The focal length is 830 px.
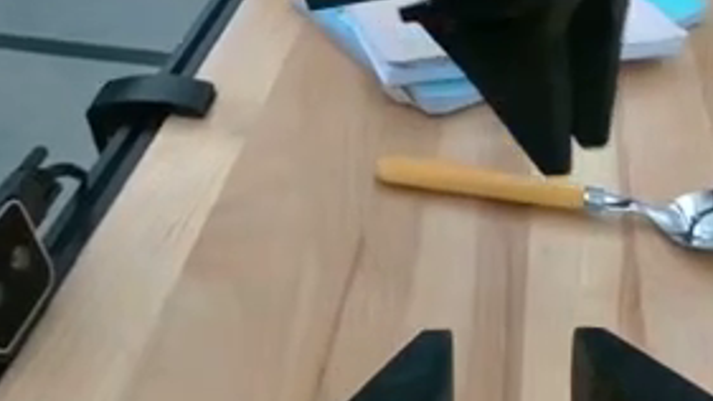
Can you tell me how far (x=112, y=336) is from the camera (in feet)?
1.003

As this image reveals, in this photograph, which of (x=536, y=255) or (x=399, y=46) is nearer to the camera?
(x=536, y=255)

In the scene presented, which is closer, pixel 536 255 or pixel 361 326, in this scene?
pixel 361 326

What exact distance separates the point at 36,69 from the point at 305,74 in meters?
1.720

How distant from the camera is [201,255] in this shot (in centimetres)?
33.8

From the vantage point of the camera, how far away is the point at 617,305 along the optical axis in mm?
313

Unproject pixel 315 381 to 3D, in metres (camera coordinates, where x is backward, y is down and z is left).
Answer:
(-0.288, 0.063, 0.013)

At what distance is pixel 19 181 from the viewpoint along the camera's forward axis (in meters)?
0.307

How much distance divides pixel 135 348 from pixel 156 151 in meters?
0.119

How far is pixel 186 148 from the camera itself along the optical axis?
393 mm

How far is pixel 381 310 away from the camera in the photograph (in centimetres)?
31.4

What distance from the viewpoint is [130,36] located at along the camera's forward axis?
211.1 centimetres

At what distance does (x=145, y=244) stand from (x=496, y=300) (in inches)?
5.62

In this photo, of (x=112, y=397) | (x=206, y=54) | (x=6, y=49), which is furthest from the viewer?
(x=6, y=49)

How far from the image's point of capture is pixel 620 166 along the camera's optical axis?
381 millimetres

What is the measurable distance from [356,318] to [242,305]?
4.4cm

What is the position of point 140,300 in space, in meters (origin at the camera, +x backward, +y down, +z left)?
(-0.319, 0.038, 0.081)

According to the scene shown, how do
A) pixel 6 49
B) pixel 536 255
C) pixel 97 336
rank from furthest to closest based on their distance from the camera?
pixel 6 49 → pixel 536 255 → pixel 97 336

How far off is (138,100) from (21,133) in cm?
150.2

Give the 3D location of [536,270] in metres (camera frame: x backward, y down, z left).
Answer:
(-0.328, 0.028, -0.073)

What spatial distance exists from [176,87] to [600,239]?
220 millimetres

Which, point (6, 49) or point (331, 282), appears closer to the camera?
point (331, 282)

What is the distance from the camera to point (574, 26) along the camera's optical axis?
0.943ft
